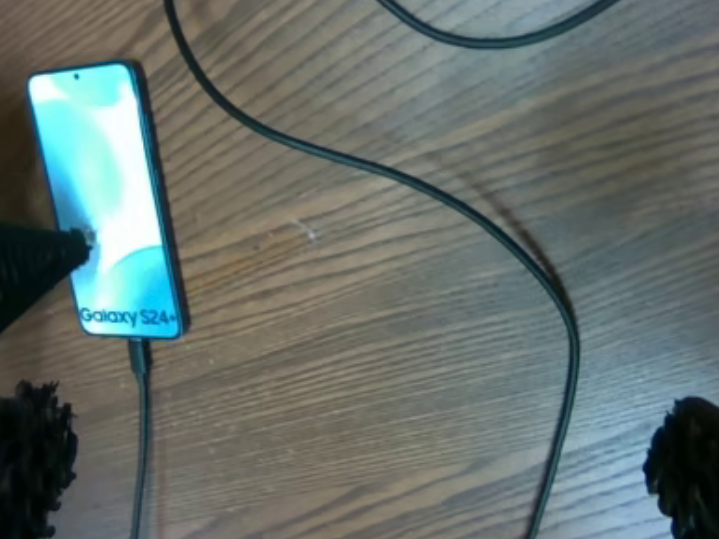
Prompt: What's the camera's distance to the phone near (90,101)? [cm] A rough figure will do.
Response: 33

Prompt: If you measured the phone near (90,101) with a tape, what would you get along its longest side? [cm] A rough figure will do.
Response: 16

